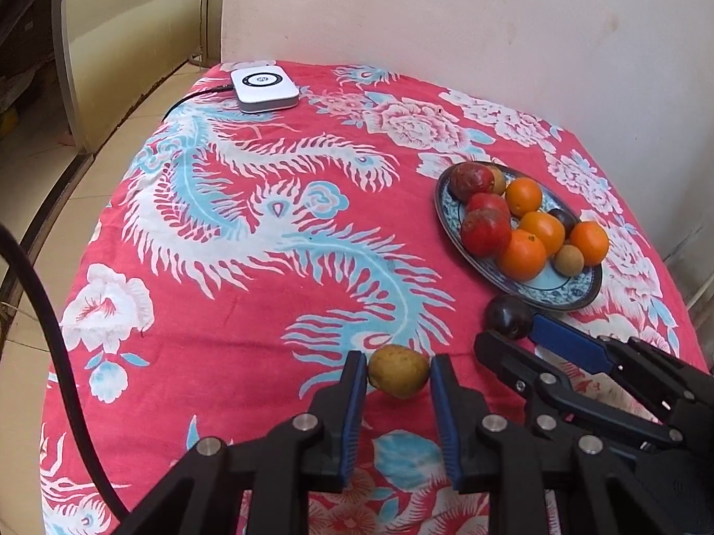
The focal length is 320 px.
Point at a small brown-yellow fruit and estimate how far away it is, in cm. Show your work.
Location: (399, 370)
Opposite edges: (389, 395), (405, 346)
Apparent size = √((405 - 389)² + (395 - 346)²) = 52 px
Physical size ≈ 2.0 cm
Depth = focal length · physical size / apparent size = 320 · 2.0 / 52 = 12.3 cm
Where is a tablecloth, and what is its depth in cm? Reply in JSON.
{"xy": [210, 288], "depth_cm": 14.8}
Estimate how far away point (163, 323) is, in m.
0.130
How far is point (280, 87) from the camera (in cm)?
25.3
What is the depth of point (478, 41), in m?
0.323
